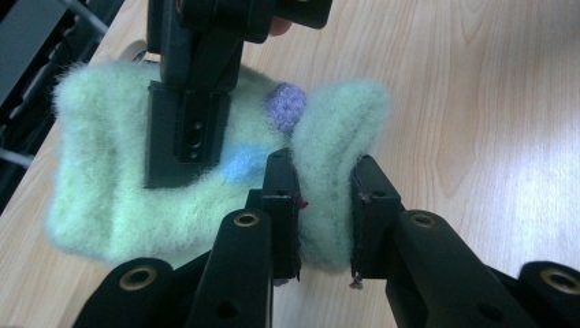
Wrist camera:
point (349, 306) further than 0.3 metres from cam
no
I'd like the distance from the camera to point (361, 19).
approx. 27.6 centimetres
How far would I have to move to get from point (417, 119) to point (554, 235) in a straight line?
approx. 10.7 centimetres
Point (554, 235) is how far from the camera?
approx. 16.8 centimetres
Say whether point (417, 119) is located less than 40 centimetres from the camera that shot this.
yes
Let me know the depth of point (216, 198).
approx. 9.3 centimetres
